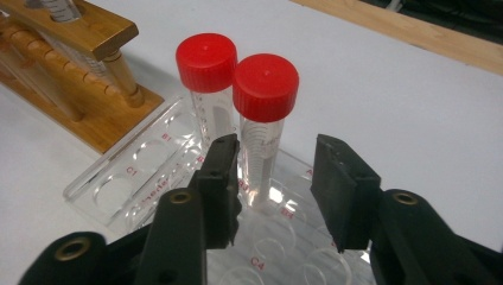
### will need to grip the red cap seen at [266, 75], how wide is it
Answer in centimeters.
around 1.9 centimeters

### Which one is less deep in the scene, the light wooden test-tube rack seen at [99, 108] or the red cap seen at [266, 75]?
the red cap

